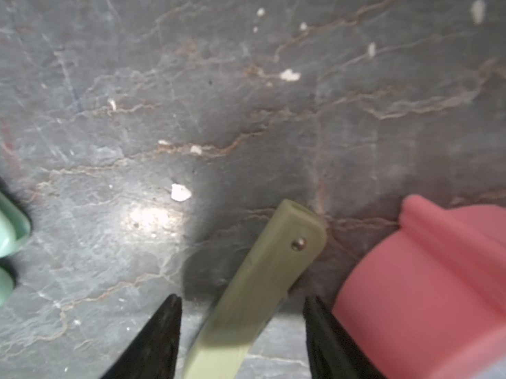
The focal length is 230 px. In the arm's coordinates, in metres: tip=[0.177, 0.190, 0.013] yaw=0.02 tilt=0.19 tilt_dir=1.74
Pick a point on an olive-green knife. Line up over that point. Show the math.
Olive-green knife: pixel (271, 269)
Spot straight below the gripper: (247, 305)
Offset right in the picture ≈ 0.009 m
Offset up in the picture ≈ 0.019 m
Picture right, in the arm's axes = (cos(yaw), sin(yaw)) = (cos(0.02), sin(0.02)) = (1.000, 0.020)
Picture up, in the arm's axes = (-sin(yaw), cos(yaw)) = (-0.020, 1.000)
Move = offset right * picture right + offset up * picture up = 0.009 * (1.000, 0.020) + 0.019 * (-0.020, 1.000) = (0.009, 0.019) m
New position = tip + move = (0.177, 0.190) + (0.009, 0.019) = (0.186, 0.209) m
Distance to move = sqrt(0.009^2 + 0.019^2) = 0.021 m
Lined up already (within 0.02 m)? 0.021 >= 0.02, so no
